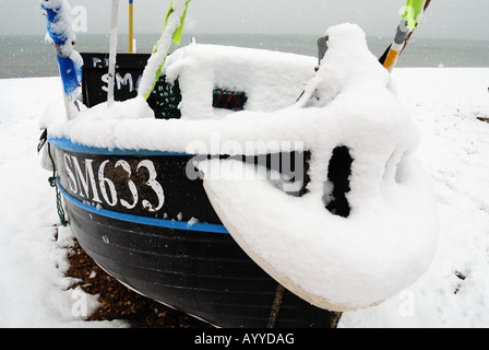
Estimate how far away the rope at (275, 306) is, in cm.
184.9
